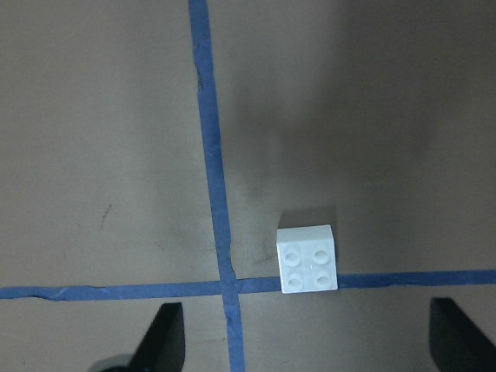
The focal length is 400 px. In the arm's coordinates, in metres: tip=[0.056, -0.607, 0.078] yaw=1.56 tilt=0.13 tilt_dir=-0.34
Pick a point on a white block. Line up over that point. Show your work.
White block: pixel (306, 248)
Where the gripper would land: (300, 242)
Offset right in the image ≈ 0.003 m
Offset up in the image ≈ -0.003 m
Image right, in the arm's axes = (cos(yaw), sin(yaw)) = (cos(1.56), sin(1.56)) = (0.011, 1.000)
Image up, in the arm's axes = (-sin(yaw), cos(yaw)) = (-1.000, 0.011)
Move = offset right · image right + offset up · image up = 0.003 · (0.011, 1.000) + (-0.003) · (-1.000, 0.011) = (0.003, 0.003) m
New position = tip + move = (0.056, -0.607) + (0.003, 0.003) = (0.059, -0.604) m
Length of the move = √(0.003² + 0.003²) = 0.004 m
Lined up to begin with (within 0.02 m)? 0.004 < 0.02, so yes
